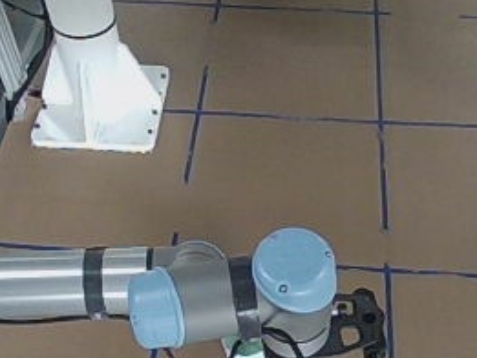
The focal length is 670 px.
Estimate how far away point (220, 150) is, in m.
1.413
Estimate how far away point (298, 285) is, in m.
0.591
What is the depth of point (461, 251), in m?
1.263
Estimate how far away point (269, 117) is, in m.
1.475
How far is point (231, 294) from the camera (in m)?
0.612
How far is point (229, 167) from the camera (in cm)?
139.1
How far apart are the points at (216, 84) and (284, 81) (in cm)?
15.6
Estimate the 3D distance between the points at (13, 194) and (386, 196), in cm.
74.2
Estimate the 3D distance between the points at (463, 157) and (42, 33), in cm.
88.7
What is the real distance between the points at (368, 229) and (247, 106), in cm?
42.3
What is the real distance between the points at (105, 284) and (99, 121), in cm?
79.0
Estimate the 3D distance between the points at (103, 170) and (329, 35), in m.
0.670
